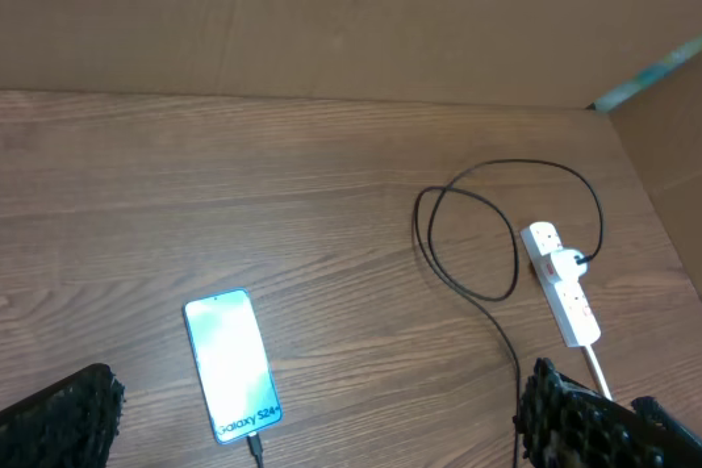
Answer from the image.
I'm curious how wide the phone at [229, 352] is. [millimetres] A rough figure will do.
76
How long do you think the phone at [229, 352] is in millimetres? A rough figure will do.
156
